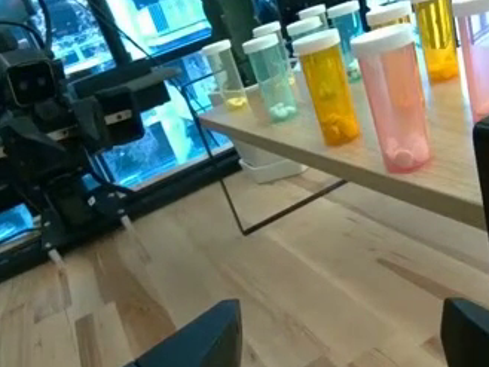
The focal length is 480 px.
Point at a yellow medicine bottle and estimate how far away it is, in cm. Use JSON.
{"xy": [318, 46], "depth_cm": 25.7}
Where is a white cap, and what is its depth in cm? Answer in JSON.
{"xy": [474, 3], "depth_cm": 21.1}
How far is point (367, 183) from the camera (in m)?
0.24
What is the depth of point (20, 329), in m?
0.52
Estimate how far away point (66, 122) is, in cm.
50.4
